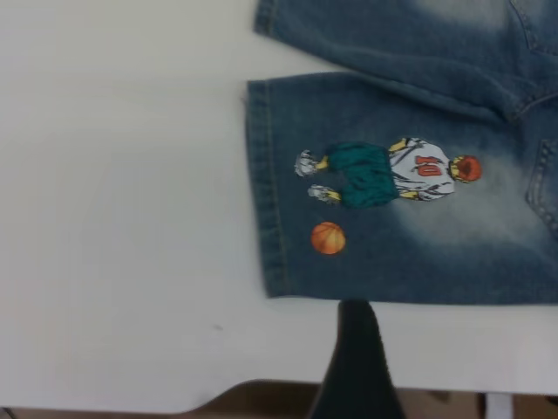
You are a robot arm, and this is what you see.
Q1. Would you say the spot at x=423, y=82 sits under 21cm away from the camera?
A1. No.

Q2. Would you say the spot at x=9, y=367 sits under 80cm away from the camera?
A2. Yes.

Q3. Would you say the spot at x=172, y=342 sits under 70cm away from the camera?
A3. Yes.

